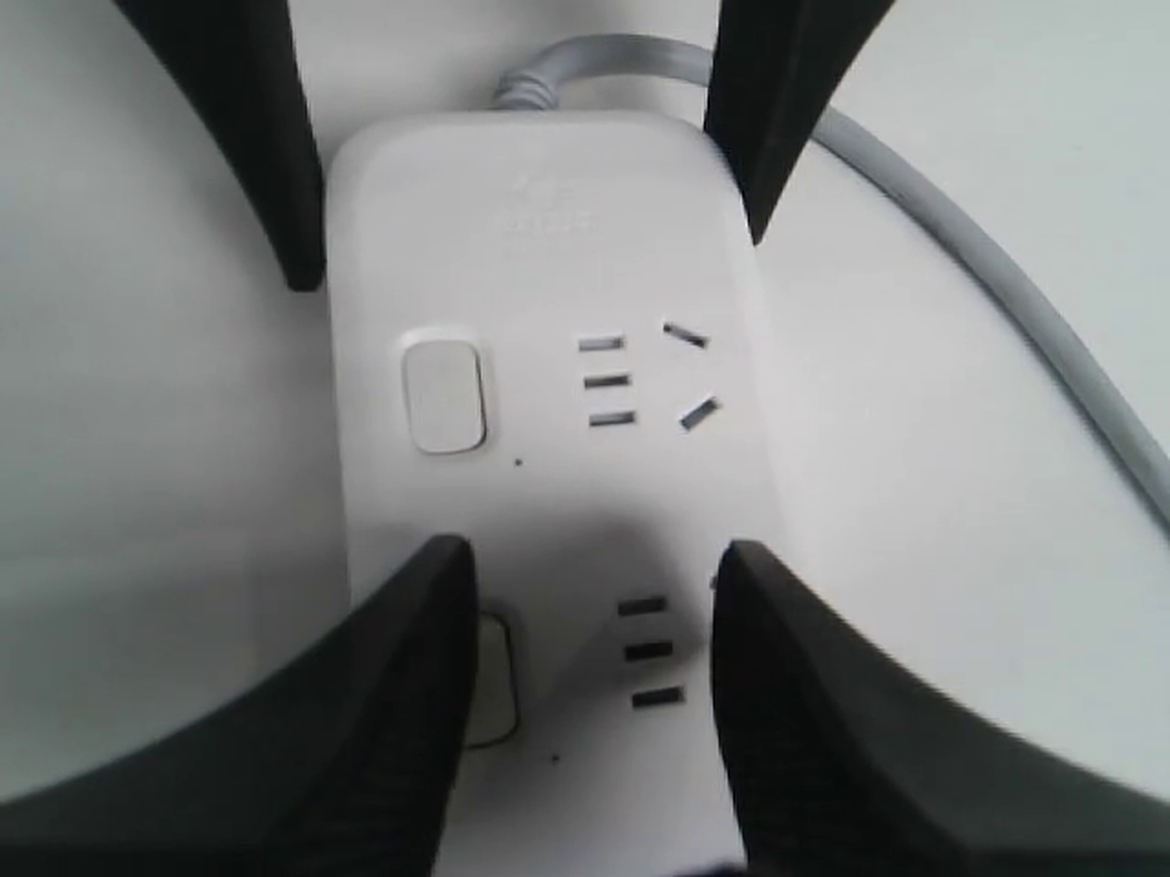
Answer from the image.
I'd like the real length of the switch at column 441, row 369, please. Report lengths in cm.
1.7 centimeters.
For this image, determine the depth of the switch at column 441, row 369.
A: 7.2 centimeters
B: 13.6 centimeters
B: 13.6 centimeters
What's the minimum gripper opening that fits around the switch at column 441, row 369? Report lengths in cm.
1.1 centimeters.
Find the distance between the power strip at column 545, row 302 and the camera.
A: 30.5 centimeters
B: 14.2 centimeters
B: 14.2 centimeters
